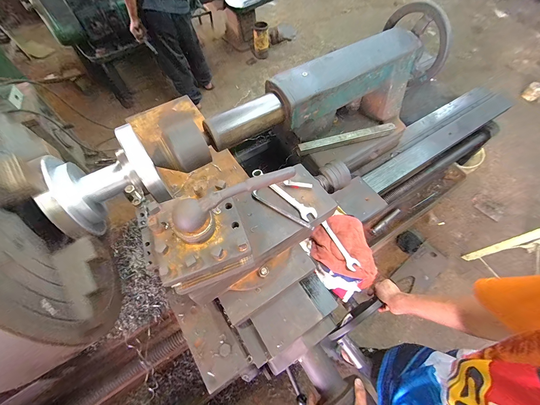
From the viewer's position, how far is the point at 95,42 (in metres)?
1.71

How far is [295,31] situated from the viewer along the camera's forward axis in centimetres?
227.6

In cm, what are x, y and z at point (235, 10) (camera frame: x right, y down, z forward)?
(-29.5, -164.3, 214.3)

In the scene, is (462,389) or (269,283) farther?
(269,283)

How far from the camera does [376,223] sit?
3.826ft

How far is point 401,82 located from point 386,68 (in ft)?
0.32

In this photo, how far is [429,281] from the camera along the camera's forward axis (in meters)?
1.44

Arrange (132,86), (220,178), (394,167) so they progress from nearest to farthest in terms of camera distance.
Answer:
1. (220,178)
2. (394,167)
3. (132,86)

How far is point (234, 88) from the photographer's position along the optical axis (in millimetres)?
2211

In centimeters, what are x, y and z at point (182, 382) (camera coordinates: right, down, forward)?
(-30.8, 63.7, 88.8)

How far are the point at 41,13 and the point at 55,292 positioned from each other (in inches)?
77.15

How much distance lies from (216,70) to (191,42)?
1.323 feet

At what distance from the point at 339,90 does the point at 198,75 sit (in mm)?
1702

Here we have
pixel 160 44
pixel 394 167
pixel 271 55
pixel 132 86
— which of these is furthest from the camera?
pixel 271 55

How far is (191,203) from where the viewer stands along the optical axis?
359 mm

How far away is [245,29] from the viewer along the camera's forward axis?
2244 mm

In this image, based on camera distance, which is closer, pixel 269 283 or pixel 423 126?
pixel 269 283

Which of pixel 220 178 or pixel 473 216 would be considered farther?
pixel 473 216

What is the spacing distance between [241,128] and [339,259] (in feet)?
1.21

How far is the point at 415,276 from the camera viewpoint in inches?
57.09

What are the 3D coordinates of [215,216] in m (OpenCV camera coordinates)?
(-0.089, 0.022, 0.411)

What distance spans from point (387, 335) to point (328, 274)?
973 millimetres

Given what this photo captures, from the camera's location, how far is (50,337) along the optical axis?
324 millimetres
